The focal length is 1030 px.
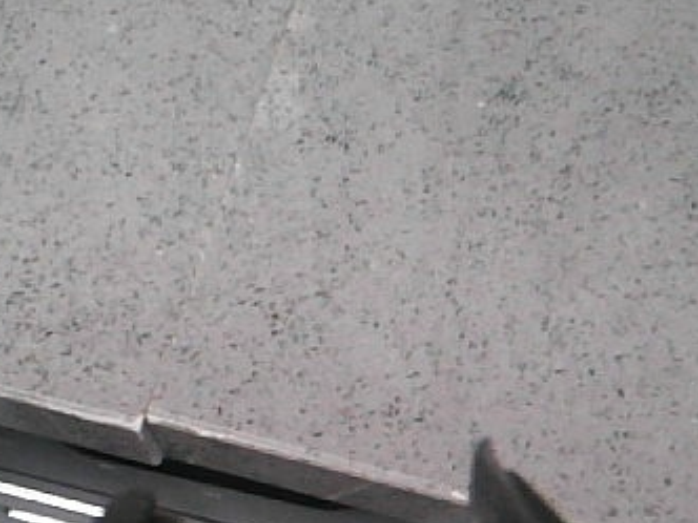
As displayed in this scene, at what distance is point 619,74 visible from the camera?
36.6 centimetres

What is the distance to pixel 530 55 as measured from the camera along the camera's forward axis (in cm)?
37.0

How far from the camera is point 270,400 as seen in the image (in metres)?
0.31

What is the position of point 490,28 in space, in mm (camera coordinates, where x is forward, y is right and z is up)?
(376, 51, 84)

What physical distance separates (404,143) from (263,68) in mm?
59

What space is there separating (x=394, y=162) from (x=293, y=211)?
3.8cm

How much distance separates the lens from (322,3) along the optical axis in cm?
38.1

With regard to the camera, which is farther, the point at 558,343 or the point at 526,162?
the point at 526,162

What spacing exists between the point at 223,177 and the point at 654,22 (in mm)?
164

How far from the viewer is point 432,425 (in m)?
0.31

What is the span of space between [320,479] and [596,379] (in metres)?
0.09

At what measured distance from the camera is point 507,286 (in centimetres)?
32.8

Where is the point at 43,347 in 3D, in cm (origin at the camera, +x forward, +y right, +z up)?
(31.8, -9.5, -2.7)

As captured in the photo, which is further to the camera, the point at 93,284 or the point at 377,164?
the point at 377,164

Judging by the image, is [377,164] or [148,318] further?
[377,164]

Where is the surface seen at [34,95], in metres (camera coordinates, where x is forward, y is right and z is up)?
(0.363, -0.111, 0.059)

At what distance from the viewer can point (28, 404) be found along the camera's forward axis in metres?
0.31

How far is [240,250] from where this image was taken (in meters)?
0.33

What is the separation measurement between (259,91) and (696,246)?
154 millimetres

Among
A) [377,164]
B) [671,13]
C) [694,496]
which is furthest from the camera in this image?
[671,13]

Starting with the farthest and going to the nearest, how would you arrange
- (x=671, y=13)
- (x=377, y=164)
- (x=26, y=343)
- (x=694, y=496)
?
(x=671, y=13) → (x=377, y=164) → (x=26, y=343) → (x=694, y=496)

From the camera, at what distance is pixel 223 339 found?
0.32m

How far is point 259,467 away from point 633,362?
118 mm
